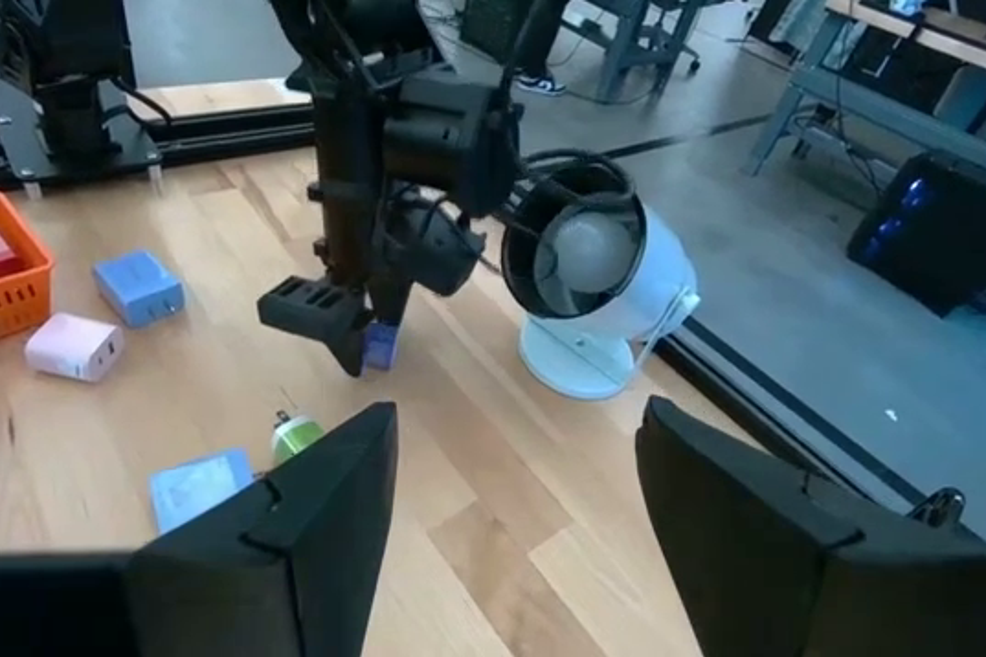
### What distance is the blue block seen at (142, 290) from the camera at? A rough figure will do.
46 cm.

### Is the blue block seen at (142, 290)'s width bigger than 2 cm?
Yes.

